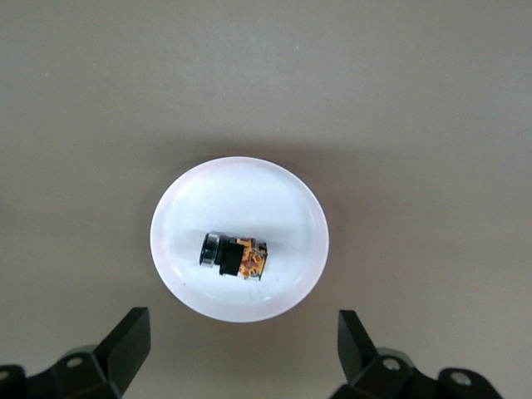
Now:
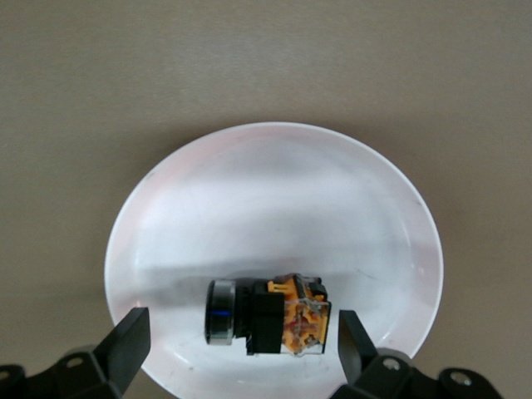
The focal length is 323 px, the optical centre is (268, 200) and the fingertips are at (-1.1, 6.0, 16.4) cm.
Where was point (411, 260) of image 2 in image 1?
[314, 242]
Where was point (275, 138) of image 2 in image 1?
[255, 164]
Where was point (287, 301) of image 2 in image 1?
[245, 248]
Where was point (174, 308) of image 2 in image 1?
[182, 246]
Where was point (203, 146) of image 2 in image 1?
[216, 163]
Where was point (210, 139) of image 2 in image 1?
[221, 160]
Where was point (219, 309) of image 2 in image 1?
[209, 248]
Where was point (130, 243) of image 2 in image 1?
[167, 205]
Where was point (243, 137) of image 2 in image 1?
[238, 161]
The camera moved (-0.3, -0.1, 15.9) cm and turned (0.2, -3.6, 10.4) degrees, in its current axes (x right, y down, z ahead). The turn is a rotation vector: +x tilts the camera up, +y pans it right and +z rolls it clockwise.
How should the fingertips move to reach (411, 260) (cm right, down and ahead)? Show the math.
Match in image 1: (314, 242)
Lens distortion: small
Without the rotation = (314, 242) rotated by (-0.2, 3.6, -10.4) degrees = (342, 233)
Disparity in x = 342 − 411 = -69 px
Pixels from centre = 342 − 268 = 74 px
Depth = (focal length × move right − pixels from centre × move ahead) / disparity = (323 × (-0.3) − 74 × 15.9) / (-69) = (-96.9 − 1176.6) / (-69) = -1273.5 / (-69) = 18.5 cm
Right of the camera = (x − centre x) × depth / focal length = (411 − 268) × 18.5 / 323 = 8.2 cm
Down from the camera = (y − centre y) × depth / focal length = (260 − 200) × 18.5 / 323 = 3.4 cm
From the fingertips = (right, down, depth) − fingertips = (8.2, 3.4, 18.5) − (-1.1, 6.0, 16.4) = (9.3, -2.6, 2.1) cm
Between the fingers? no
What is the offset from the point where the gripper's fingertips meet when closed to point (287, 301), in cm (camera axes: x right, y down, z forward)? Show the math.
Match in image 1: (245, 248)
Lens distortion: small
Without the rotation = (245, 248) rotated by (-0.2, 3.6, -10.4) degrees = (274, 251)
Disparity in y = 251 − 301 = -50 px
Pixels from centre = 251 − 200 = 51 px
Depth = (focal length × move down − pixels from centre × move ahead) / disparity = (323 × (-0.1) − 51 × 15.9) / (-50) = (-32.3 − 810.9) / (-50) = -843.2 / (-50) = 16.9 cm
Right of the camera = (x − centre x) × depth / focal length = (287 − 268) × 16.9 / 323 = 1.0 cm
Down from the camera = (y − centre y) × depth / focal length = (301 − 200) × 16.9 / 323 = 5.3 cm
From the fingertips = (right, down, depth) − fingertips = (1.0, 5.3, 16.9) − (-1.1, 6.0, 16.4) = (2.1, -0.7, 0.5) cm
Between the fingers? maybe
